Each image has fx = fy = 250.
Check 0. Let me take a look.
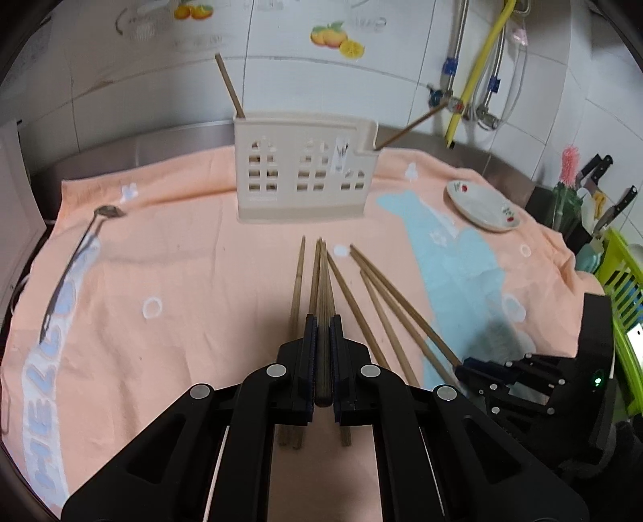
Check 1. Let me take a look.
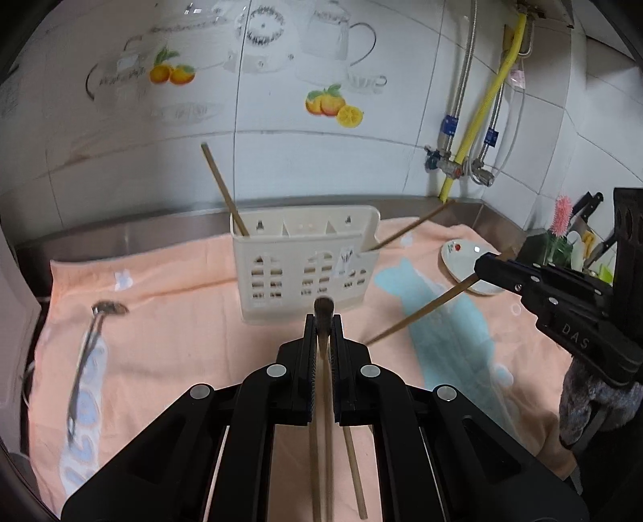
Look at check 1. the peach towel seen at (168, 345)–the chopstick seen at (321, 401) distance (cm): 20.9
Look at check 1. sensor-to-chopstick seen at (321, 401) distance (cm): 24.3
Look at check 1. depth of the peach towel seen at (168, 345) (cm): 26.7
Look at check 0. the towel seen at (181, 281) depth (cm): 23.6
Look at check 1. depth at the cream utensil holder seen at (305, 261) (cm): 28.3
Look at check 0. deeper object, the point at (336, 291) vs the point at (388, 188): point at (388, 188)
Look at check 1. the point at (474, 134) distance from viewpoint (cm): 40.6
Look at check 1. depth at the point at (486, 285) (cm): 45.1
